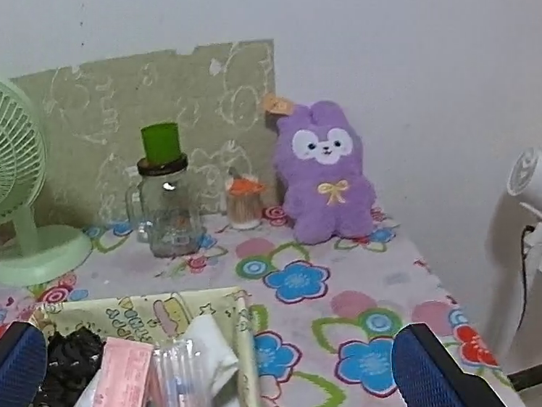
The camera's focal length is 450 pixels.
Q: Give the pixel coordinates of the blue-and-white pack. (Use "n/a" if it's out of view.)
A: n/a
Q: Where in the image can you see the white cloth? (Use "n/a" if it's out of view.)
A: (214, 352)
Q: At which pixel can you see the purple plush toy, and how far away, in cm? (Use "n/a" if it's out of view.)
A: (323, 175), 62 cm
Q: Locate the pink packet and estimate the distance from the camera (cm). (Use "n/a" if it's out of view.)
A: (120, 381), 31 cm
